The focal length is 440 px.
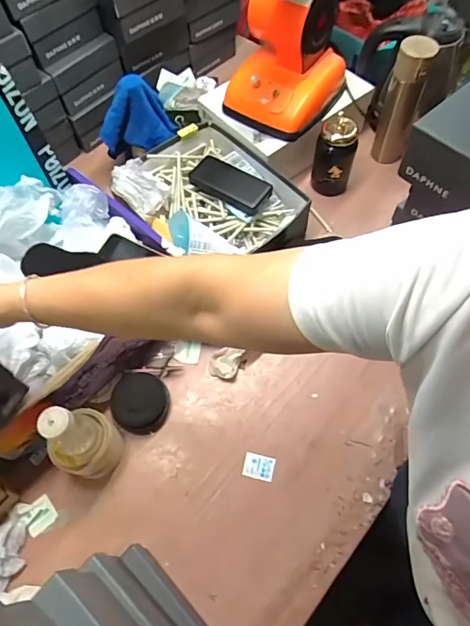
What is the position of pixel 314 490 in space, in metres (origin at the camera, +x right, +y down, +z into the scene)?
(0.117, 0.264, 0.647)

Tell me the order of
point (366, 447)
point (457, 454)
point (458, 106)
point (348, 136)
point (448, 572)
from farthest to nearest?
point (348, 136)
point (366, 447)
point (458, 106)
point (448, 572)
point (457, 454)

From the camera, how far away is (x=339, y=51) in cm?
90.1

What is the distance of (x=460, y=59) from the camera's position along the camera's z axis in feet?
2.791

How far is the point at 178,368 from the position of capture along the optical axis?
74.5 centimetres

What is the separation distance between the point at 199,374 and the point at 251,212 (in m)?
0.311

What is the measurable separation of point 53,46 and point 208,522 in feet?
2.913

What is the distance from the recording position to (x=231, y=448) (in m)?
0.680

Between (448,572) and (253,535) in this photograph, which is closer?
(448,572)

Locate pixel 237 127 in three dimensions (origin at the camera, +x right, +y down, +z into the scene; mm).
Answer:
(4, -368, 862)

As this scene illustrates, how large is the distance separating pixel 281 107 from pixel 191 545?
0.761 metres

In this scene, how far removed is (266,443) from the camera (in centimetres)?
68.1

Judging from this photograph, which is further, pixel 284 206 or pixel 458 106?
pixel 284 206

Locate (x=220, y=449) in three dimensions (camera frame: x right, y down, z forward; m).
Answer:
(-0.023, 0.213, 0.680)

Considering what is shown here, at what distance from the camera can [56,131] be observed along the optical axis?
93.1 cm

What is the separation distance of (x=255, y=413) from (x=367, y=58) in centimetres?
75.6

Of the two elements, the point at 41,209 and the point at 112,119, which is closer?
the point at 41,209

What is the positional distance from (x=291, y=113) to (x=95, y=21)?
0.429 m

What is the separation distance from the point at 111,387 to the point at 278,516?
1.111 ft

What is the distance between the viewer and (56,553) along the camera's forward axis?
0.629m

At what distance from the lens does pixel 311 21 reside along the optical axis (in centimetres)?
74.5

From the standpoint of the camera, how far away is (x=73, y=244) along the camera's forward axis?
72.1 cm

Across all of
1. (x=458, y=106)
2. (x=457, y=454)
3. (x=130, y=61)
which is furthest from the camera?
(x=130, y=61)
